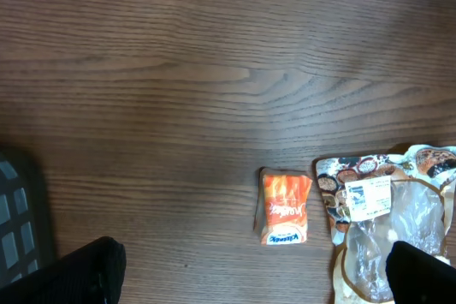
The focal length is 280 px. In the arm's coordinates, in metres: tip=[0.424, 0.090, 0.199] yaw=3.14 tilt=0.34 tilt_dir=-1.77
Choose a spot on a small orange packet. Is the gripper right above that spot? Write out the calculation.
Small orange packet: at (285, 185)
Going straight down, the gripper lands at: (239, 163)
Error right in the image ≈ 0.045 m
Error up in the image ≈ -0.018 m
Image right, in the arm's axes = (cos(yaw), sin(yaw)) = (cos(3.14), sin(3.14)) = (-1.000, 0.002)
Image up, in the arm's axes = (-sin(yaw), cos(yaw)) = (-0.002, -1.000)
Move = error right × image right + error up × image up = 0.045 × (-1.000, 0.002) + (-0.018) × (-0.002, -1.000) = (-0.045, 0.018) m
Target = tip + move = (0.424, 0.090) + (-0.045, 0.018) = (0.379, 0.108) m
Distance to move = √((-0.045)² + 0.018²) = 0.048 m
Lined up (within 0.02 m)? 0.048 ≥ 0.02, so no
